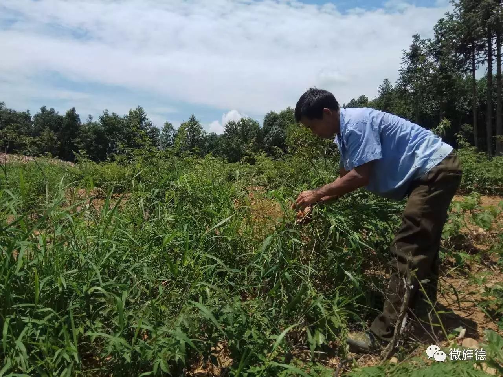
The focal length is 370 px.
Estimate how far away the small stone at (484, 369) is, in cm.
168.1
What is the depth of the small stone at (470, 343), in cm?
194.0
